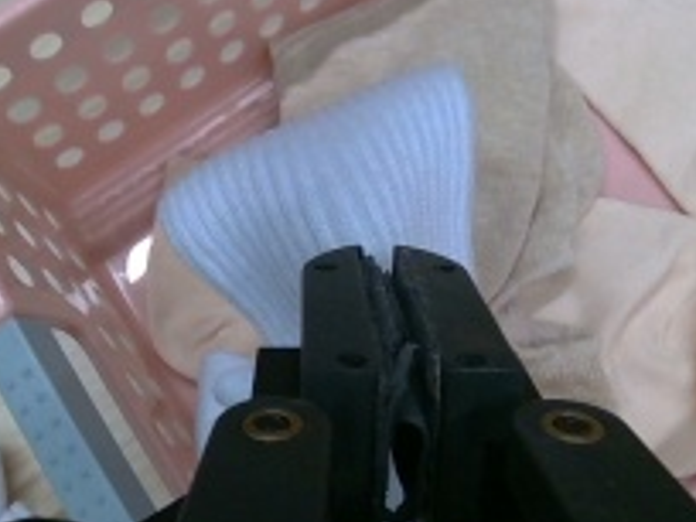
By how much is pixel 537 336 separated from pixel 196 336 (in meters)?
0.101

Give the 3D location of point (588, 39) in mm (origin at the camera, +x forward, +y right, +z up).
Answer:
(247, 79, 73)

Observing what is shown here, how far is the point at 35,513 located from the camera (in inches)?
8.72

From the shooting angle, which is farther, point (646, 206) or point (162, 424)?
point (646, 206)

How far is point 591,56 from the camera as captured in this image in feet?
0.809

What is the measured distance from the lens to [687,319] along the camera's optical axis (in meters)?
0.222

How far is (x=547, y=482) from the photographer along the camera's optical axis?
0.218ft

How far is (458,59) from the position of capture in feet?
0.731

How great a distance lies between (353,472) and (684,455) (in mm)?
166

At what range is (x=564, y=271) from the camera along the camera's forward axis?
22.0 centimetres

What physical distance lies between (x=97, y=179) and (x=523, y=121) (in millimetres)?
134

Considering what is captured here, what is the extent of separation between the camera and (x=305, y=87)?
0.230 metres

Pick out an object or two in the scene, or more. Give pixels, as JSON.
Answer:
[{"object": "white ribbed sock", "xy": [342, 199]}]

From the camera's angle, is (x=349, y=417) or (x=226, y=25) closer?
(x=349, y=417)

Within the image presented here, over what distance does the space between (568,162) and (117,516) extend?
0.161 m

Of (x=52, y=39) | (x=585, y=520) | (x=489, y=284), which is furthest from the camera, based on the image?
(x=489, y=284)

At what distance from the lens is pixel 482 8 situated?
0.749 feet

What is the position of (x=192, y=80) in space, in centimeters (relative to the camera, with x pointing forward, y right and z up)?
(23.1, -4.9, 5.7)
